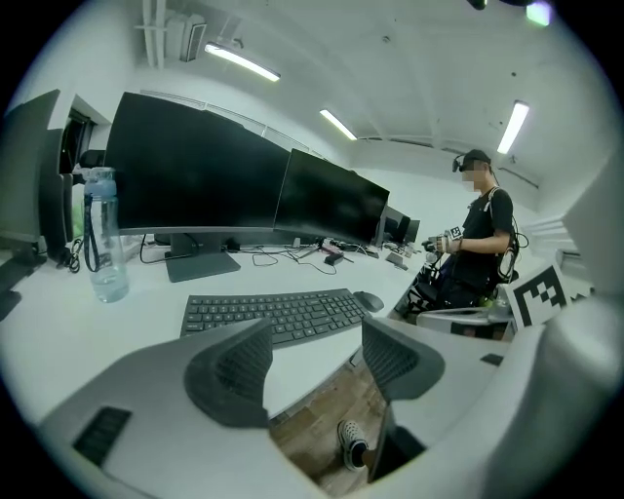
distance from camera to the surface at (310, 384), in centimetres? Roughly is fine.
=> Roughly 18 centimetres.
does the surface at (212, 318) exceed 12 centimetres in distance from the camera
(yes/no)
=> yes
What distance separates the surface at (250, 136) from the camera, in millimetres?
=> Roughly 359 millimetres.
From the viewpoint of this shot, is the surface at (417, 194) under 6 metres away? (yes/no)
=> yes
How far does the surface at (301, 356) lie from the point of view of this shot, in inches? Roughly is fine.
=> Maybe 9 inches.
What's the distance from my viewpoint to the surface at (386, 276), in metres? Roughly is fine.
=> Depth: 0.74 metres.
